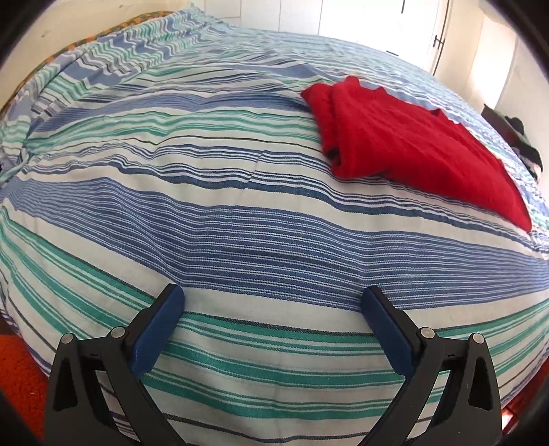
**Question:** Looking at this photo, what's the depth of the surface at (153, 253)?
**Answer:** 99 mm.

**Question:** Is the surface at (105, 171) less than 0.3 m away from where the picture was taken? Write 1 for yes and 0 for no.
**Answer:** 1

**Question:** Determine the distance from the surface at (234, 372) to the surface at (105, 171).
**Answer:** Around 181 mm, point to point.

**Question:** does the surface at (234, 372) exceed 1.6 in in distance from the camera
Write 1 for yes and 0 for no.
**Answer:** 1

